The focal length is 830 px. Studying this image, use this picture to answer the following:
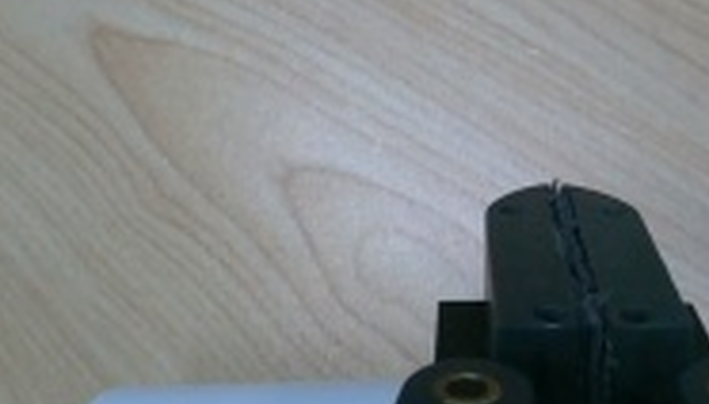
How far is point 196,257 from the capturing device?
148mm

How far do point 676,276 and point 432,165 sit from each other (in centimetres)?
4.5

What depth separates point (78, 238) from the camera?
0.157m

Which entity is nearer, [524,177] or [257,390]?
[257,390]

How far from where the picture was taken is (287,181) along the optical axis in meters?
0.150

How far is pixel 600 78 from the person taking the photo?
0.461ft

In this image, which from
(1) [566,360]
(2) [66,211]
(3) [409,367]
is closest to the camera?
(1) [566,360]

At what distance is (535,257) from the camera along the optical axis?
0.087 metres

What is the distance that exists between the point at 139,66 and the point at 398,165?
0.059m

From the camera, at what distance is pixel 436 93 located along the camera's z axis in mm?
149

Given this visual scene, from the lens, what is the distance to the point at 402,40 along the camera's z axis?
156 mm

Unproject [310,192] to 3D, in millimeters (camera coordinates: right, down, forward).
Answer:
(-7, -2, 147)

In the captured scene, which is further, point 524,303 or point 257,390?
point 257,390

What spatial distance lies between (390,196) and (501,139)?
0.84 inches

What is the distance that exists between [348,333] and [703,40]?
0.259 feet

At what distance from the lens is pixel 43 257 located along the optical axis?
15.7 cm

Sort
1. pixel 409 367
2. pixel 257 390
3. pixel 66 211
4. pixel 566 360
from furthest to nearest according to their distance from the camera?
1. pixel 66 211
2. pixel 409 367
3. pixel 257 390
4. pixel 566 360

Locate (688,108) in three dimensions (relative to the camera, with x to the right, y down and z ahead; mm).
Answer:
(56, -16, 133)

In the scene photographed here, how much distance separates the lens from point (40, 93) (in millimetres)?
174

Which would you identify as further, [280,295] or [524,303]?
[280,295]

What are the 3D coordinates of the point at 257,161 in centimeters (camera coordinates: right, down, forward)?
(-1.7, -0.7, 15.3)

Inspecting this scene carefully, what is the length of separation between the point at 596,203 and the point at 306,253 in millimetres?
58

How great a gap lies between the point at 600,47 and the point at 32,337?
11.0 cm
